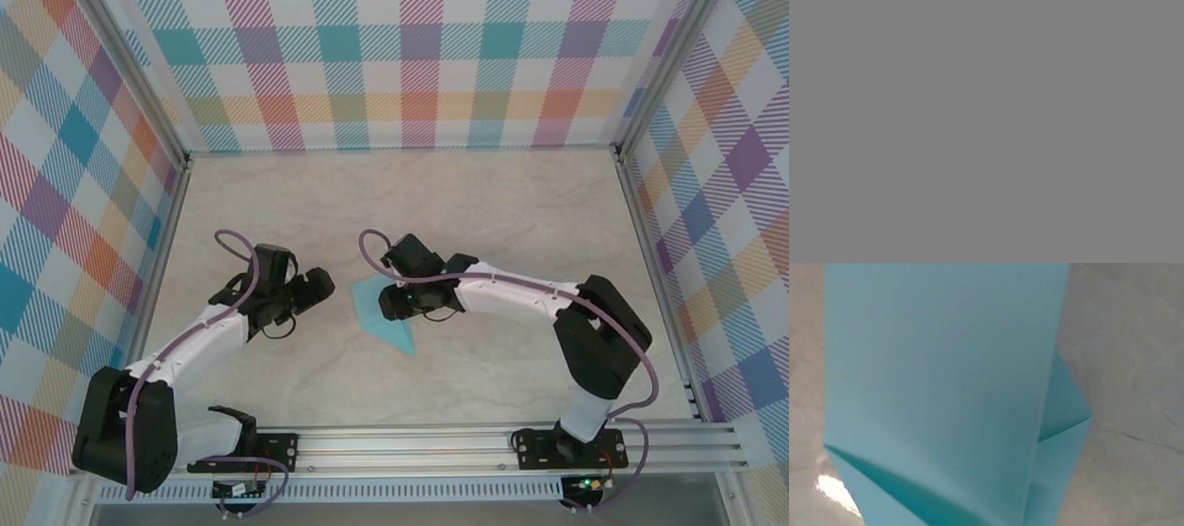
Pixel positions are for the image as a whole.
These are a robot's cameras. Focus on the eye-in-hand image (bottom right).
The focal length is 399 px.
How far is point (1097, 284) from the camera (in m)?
0.143
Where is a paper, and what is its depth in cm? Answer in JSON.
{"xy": [938, 357], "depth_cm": 14.8}
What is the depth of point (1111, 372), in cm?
14.2
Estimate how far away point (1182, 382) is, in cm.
13.6
